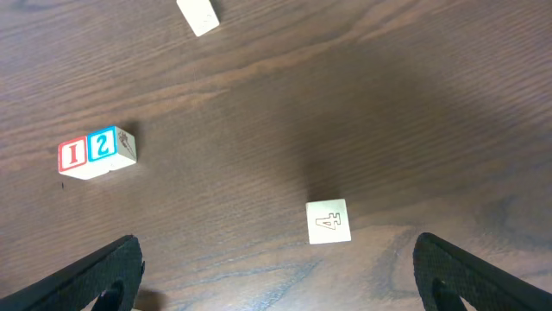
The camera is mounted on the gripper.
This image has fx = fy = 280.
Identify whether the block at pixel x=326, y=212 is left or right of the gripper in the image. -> From what I can see, right.
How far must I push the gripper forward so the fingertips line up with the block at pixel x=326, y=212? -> Roughly 0.098 m ahead of the tips.
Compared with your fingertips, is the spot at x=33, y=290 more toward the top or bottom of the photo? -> The spot at x=33, y=290 is closer to the bottom edge than the fingertips.
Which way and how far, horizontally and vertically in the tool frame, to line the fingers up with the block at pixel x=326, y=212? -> Move 0.038 m right and 0.053 m down.
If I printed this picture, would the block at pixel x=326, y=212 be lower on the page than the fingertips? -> No.
